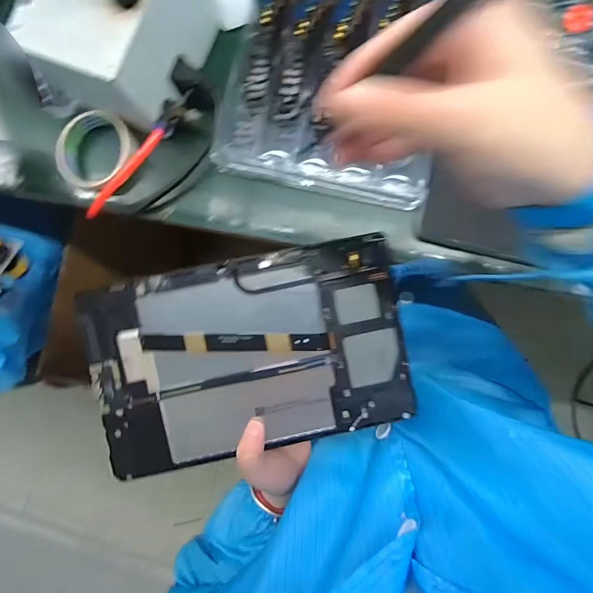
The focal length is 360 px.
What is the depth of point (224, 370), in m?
0.28
